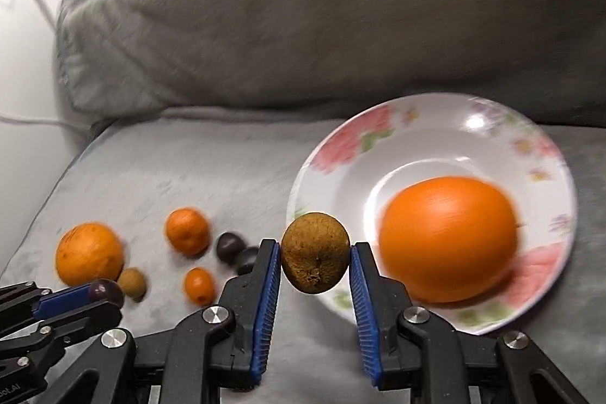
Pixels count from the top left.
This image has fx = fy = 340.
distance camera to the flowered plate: 24 cm
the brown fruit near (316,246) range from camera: 11 cm
